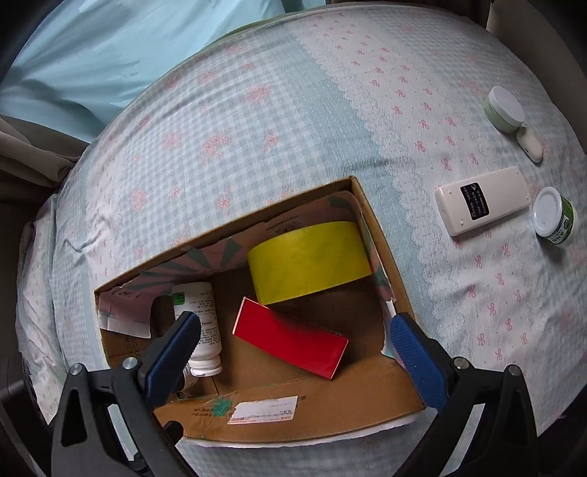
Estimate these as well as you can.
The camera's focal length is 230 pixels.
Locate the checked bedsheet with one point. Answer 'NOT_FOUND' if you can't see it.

<257, 128>

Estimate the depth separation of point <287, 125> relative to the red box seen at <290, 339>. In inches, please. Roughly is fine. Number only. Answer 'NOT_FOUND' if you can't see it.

3

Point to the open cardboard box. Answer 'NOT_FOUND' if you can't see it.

<382, 393>

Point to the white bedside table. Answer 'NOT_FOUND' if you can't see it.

NOT_FOUND

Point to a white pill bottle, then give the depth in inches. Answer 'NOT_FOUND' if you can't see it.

<206, 330>, 8 in

